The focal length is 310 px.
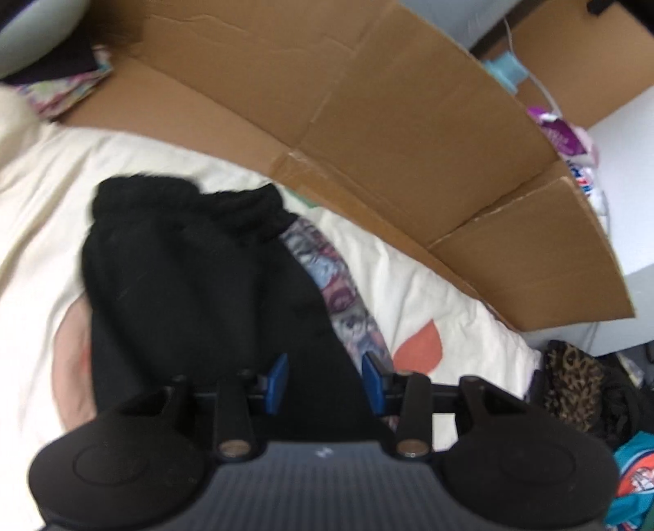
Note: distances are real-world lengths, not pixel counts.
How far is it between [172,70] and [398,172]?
31.8 cm

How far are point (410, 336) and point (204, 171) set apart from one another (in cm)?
25.0

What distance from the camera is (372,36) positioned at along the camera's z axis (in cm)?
19.7

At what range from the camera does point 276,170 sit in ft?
1.019

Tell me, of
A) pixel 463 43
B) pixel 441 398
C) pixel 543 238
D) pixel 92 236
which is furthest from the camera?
pixel 543 238

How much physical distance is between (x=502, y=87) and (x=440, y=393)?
0.246 meters

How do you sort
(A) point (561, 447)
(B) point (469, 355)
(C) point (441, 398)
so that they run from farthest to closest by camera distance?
(B) point (469, 355) → (C) point (441, 398) → (A) point (561, 447)

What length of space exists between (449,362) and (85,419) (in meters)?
0.338

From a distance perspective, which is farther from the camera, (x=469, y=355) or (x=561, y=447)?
(x=469, y=355)

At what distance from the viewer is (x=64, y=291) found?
16.6 centimetres

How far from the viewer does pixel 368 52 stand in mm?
212

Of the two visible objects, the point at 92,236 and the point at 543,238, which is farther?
the point at 543,238

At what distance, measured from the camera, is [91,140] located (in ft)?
0.660

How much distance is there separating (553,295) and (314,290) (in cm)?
31.3

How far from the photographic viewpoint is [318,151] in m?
0.320

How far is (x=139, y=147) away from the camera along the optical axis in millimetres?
224

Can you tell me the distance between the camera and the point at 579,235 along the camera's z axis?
0.730 ft

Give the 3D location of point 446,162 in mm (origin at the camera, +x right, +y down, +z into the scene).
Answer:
(119, -120, 265)

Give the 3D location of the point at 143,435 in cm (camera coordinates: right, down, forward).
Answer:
(-4.3, 3.6, 5.7)

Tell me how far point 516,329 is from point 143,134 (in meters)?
0.568

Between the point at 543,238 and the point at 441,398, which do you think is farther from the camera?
the point at 543,238

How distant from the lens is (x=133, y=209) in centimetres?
15.9

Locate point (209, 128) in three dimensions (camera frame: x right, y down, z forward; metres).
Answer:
(-0.130, -0.177, 0.294)
